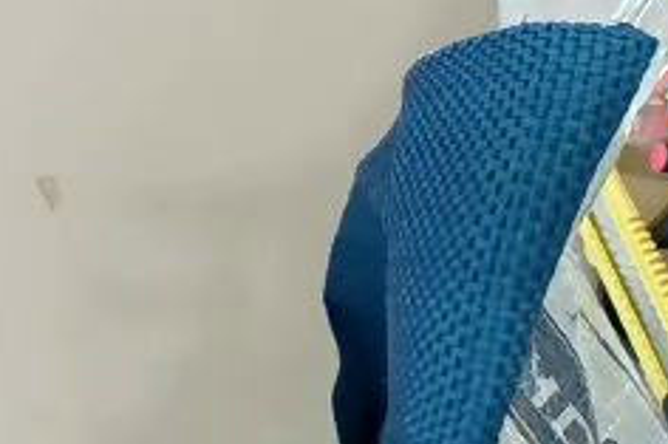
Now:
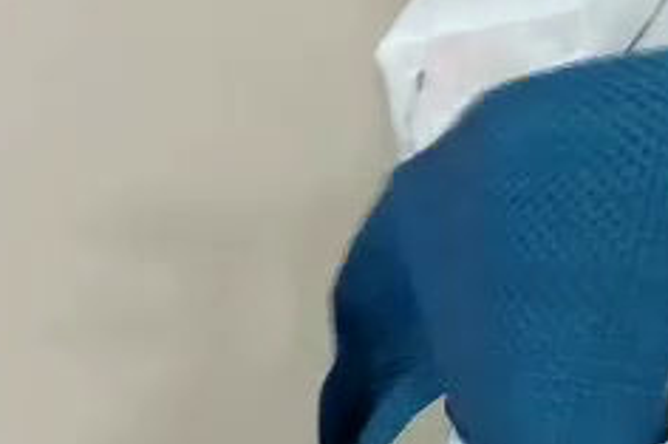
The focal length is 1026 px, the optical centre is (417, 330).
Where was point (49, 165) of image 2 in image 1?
[164, 60]
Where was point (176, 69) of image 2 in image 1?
out of view
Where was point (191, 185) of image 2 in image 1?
[312, 87]
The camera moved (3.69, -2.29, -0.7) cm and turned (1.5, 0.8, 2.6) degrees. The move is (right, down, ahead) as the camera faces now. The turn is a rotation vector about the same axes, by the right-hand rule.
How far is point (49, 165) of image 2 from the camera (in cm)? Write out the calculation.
Same point in image 1: (164, 60)
Lens distortion: too large to triangulate
Depth by eye ≈ 36.7 cm
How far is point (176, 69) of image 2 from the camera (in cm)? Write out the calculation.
Same point in image 1: out of view, so can't triangulate
Depth by eye ≈ 36.7 cm
